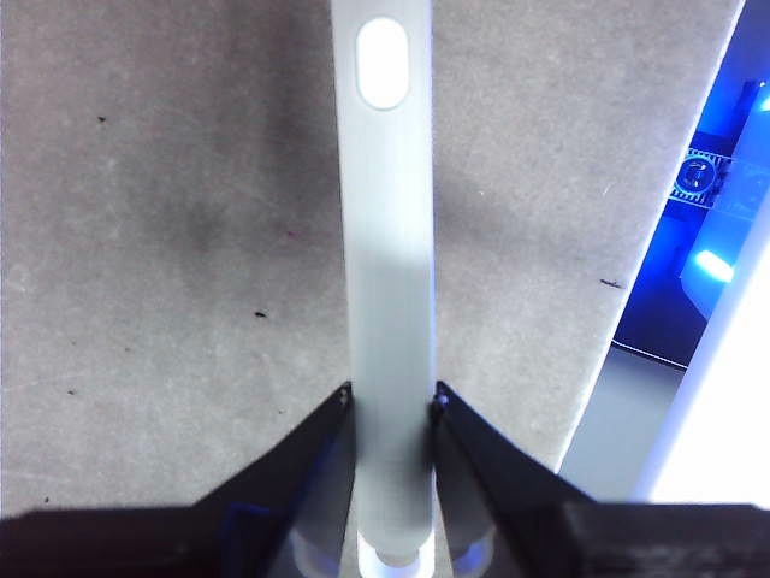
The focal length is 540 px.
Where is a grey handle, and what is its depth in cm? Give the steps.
Pixel: (388, 241)
Edges: (347, 289), (435, 288)
Span in the image = √((435 - 347)² + (289 - 288)²) = 88 px
Physical span ≈ 1.8 cm
Distance = focal length × physical span / span in the image = 540 × 1.8 / 88 = 11.0 cm
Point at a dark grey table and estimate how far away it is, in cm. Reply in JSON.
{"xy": [144, 241], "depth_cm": 27.0}
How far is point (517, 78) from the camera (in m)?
0.217
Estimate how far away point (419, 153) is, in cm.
10.6
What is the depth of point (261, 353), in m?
0.265
